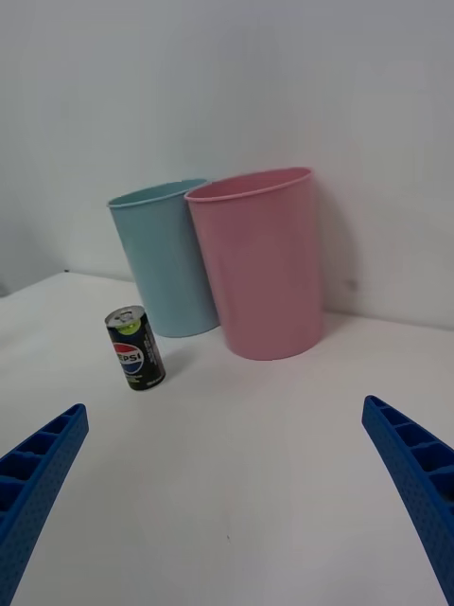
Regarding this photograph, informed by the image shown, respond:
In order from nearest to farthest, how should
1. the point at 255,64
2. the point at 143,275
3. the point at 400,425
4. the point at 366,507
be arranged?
1. the point at 400,425
2. the point at 366,507
3. the point at 255,64
4. the point at 143,275

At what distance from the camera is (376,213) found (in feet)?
1.562

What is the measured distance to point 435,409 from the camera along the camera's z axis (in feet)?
1.204

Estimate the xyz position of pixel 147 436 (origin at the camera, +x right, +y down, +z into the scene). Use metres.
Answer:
(-0.085, 0.147, 0.416)

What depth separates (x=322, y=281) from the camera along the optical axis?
1.886 feet

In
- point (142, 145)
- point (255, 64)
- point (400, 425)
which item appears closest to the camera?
point (400, 425)

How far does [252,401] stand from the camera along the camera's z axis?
433 mm

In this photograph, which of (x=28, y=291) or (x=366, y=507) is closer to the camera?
(x=366, y=507)

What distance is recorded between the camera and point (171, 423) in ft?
1.400

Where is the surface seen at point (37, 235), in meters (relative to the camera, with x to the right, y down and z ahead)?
(-0.572, -0.217, 1.137)

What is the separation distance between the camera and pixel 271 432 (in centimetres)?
38.5

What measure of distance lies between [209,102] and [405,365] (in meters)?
0.455

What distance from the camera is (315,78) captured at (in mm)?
445

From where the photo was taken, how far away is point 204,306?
0.588 metres

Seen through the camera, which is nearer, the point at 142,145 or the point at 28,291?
the point at 142,145

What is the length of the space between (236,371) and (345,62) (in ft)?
1.281

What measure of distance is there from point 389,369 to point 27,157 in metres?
0.992

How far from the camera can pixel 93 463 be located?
15.55 inches

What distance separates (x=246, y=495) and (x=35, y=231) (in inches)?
42.61

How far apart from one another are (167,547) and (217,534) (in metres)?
0.041

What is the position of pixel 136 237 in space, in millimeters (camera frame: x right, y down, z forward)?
(-125, -99, 538)

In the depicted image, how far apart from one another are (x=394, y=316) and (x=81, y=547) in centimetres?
46.2

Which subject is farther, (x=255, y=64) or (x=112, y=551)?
(x=255, y=64)
